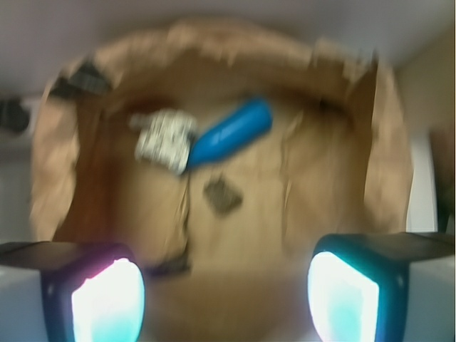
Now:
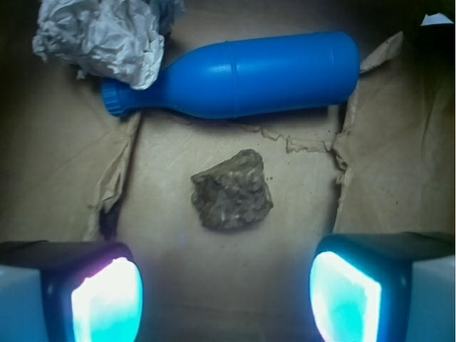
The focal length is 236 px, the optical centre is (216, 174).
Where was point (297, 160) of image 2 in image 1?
[261, 179]
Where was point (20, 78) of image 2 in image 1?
[115, 158]
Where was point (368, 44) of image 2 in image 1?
[293, 109]
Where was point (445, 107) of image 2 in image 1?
[340, 138]
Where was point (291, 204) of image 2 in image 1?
[261, 201]
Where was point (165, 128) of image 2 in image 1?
[193, 173]
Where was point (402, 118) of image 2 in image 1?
[315, 148]
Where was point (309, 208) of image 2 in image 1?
[271, 202]
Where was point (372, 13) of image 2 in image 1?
[293, 91]
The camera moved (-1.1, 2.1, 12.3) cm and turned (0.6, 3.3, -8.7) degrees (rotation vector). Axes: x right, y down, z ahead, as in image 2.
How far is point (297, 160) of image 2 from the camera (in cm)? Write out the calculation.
Match in image 1: (261, 179)
Lens distortion: small
Without the rotation = (261, 179) rotated by (-0.6, -3.3, 8.7) degrees = (246, 187)
Shift in x = 246 - 297 = -51 px
Pixels from centre = 246 - 216 = 30 px
Depth = (focal length * move right - pixels from centre * move ahead) / shift = (236 * (-1.1) - 30 * 12.3) / (-51) = (-259.6 - 369) / (-51) = -628.6 / (-51) = 12.3 cm
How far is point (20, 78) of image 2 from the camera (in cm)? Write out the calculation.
Match in image 1: (115, 158)
Lens distortion: too large to triangulate
Depth by eye ~ 11.6 cm
